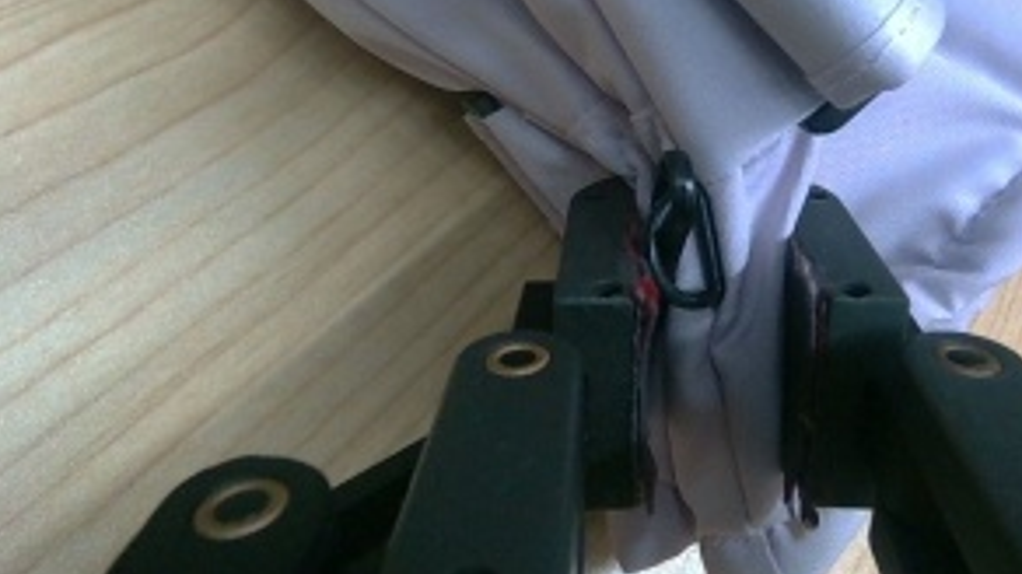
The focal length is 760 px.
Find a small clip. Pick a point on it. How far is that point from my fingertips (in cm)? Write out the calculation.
Where the fingertips would meet: at (691, 267), depth ≈ 11.4 cm
Small clip: at (680, 218), depth ≈ 8.6 cm
Forward = object depth − fingertip depth = 8.6 − 11.4 = -2.8 cm
Right of the fingertips ≈ -0.3 cm
Down from the fingertips ≈ -0.7 cm
Total distance = √(forward² + right² + down²) = √((-2.8)² + (-0.3)² + (-0.7)²) = 2.9 cm
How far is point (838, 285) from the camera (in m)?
0.078
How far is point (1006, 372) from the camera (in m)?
0.070
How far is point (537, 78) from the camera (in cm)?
9.7
